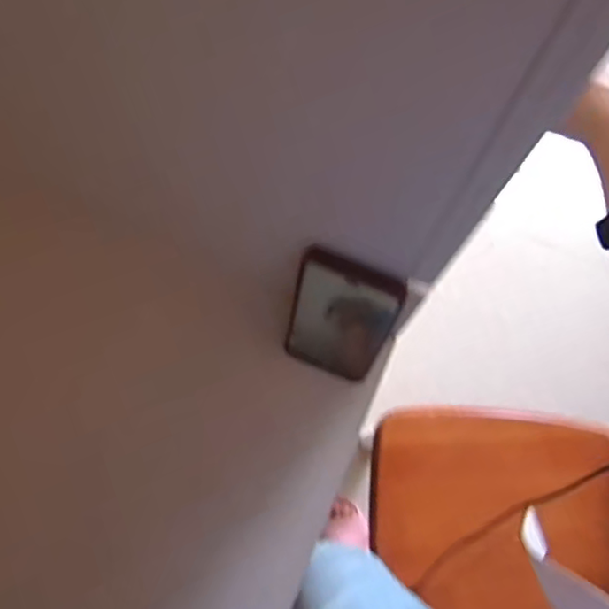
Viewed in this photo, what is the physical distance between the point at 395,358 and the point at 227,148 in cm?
92.0

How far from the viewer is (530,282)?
48.97 inches

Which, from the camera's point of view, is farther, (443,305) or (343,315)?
(443,305)

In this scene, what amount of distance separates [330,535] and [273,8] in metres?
0.997

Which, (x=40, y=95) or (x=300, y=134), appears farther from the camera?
(x=40, y=95)

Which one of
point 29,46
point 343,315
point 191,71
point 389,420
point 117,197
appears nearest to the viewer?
point 343,315

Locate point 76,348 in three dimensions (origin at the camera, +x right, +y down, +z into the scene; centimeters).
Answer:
(-28.4, 5.5, 78.0)

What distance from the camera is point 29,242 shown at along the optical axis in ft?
2.447

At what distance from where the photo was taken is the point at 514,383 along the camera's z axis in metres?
1.318

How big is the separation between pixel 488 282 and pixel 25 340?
0.901 meters

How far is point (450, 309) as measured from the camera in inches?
52.61

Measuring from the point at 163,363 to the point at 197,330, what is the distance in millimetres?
65

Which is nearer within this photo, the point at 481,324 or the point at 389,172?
the point at 389,172

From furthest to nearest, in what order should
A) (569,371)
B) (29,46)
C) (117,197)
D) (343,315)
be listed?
(569,371) → (117,197) → (29,46) → (343,315)

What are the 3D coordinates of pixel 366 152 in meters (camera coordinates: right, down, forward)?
(0.051, -0.124, 0.512)

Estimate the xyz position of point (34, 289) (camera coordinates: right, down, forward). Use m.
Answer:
(-0.321, -0.018, 0.746)

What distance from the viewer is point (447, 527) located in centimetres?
87.0

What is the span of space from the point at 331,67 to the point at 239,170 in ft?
0.400

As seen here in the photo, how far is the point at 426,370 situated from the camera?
4.523ft

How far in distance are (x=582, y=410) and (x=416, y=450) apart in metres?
0.531

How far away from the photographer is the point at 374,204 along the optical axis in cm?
52.5

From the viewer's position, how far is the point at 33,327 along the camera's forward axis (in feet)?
2.434

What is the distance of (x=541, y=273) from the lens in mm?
1226
